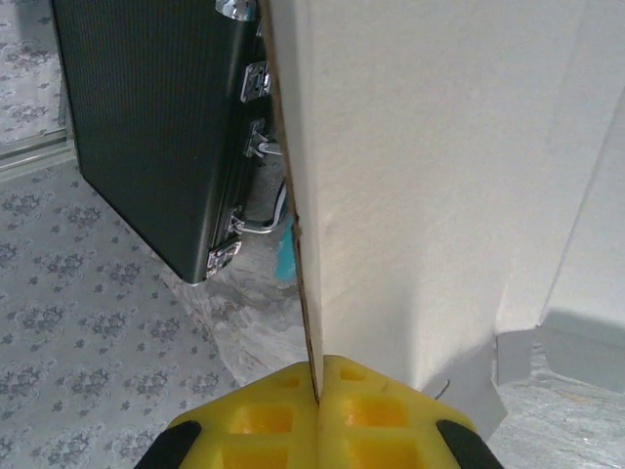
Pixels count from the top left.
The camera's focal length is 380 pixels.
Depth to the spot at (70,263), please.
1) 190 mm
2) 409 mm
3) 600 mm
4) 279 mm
3

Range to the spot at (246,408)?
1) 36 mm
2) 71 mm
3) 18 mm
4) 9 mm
2

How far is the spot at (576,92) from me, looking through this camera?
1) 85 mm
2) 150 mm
2

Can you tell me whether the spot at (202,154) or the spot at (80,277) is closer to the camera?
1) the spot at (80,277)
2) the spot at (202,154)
2

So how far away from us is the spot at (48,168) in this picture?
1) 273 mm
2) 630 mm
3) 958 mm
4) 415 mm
2

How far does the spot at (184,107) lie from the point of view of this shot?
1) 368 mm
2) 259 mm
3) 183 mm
2

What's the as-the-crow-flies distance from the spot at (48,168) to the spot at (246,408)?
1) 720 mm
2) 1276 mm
1

